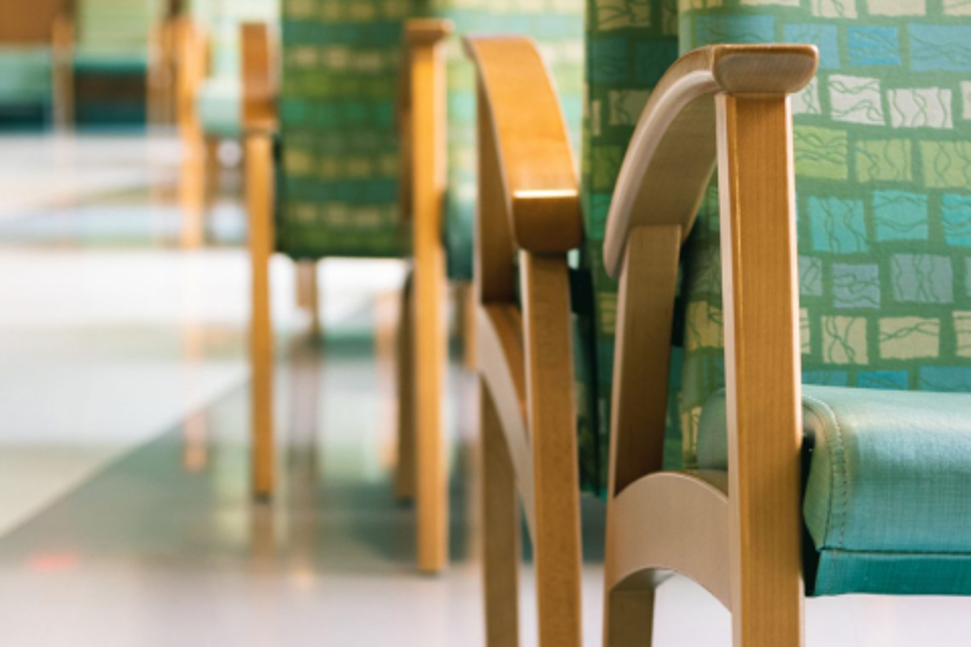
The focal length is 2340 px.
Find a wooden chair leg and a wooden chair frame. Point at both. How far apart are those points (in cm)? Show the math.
Wooden chair leg: pixel (259, 306), depth ≈ 295.7 cm
Wooden chair frame: pixel (425, 290), depth ≈ 273.5 cm
Gap in the image plane ≈ 21.6 cm
Depth gap = 295.7 − 273.5 = 22.2 cm
Distance = √(gap in the image plane² + depth gap²) = √(21.6² + 22.2²) = 31.0 cm
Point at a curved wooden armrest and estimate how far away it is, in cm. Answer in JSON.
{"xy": [692, 134], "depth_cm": 186.6}
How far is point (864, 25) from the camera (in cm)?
200.1
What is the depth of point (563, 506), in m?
2.093
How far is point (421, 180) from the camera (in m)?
2.721
